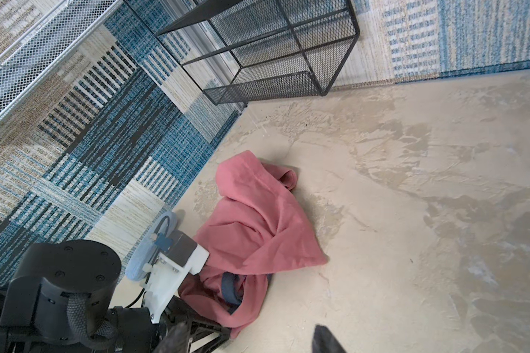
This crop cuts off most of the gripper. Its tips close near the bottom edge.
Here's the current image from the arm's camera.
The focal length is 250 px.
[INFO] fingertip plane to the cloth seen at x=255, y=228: 8.6 inches
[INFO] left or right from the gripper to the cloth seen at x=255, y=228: right
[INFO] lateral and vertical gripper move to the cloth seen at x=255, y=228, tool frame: right 0.5 inches / down 3.6 inches
